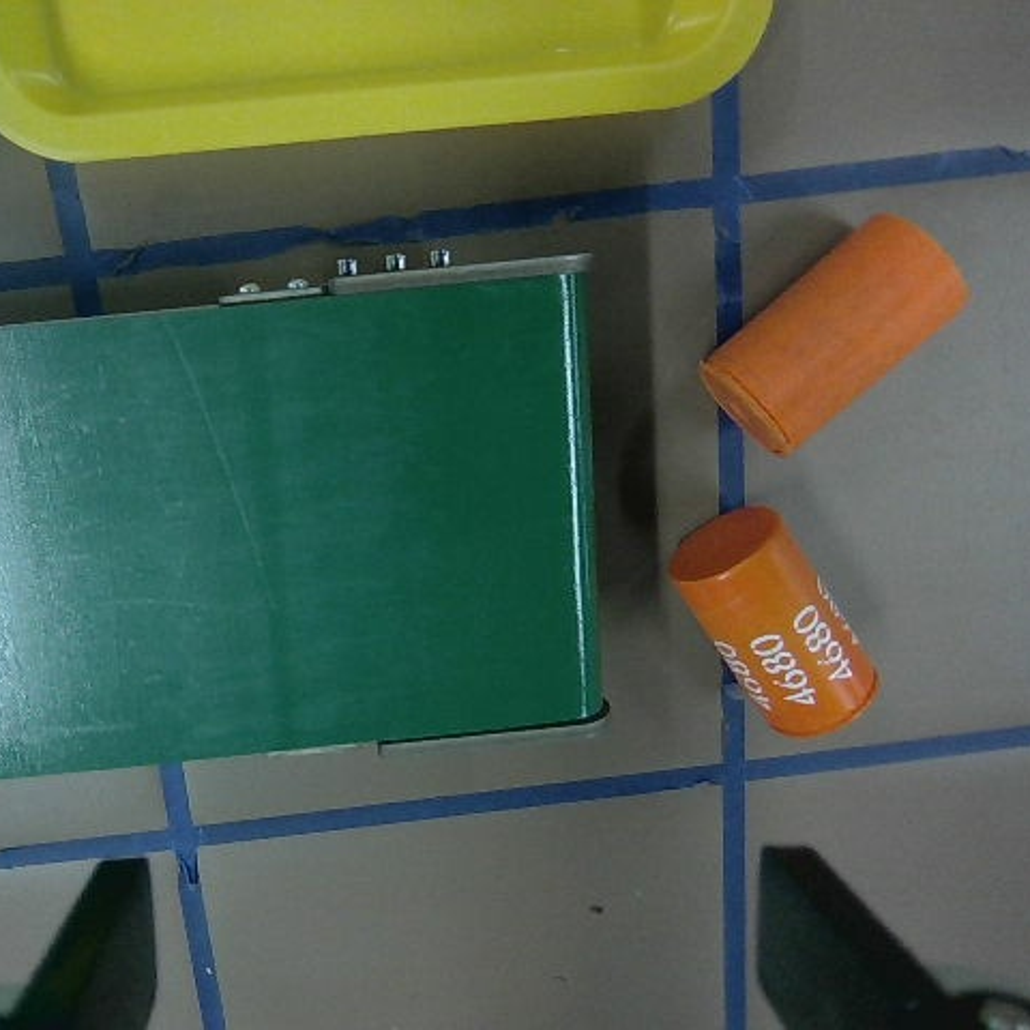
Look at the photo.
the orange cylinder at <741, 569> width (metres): 0.044
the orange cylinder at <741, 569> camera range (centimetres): 35.9
